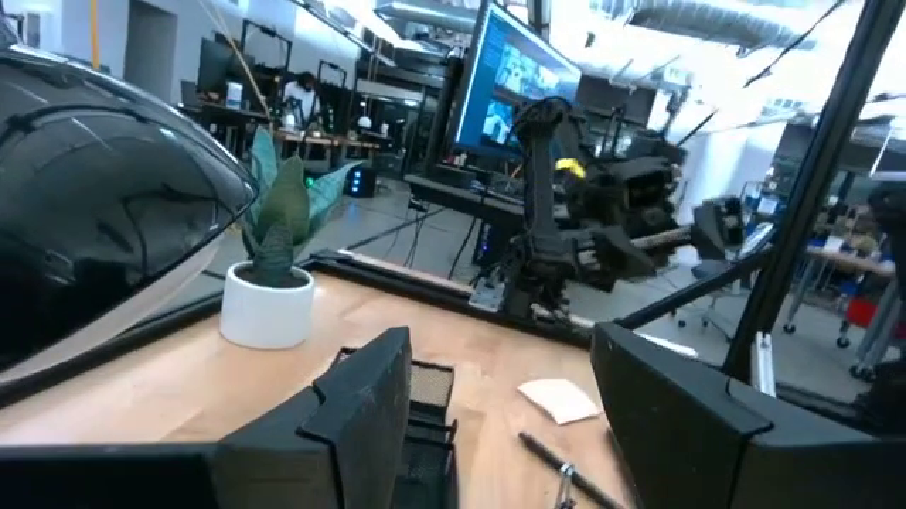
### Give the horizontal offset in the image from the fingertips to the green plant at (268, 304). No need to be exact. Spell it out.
Left by twenty-two centimetres

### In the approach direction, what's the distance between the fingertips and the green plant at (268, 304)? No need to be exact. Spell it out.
Thirty-five centimetres

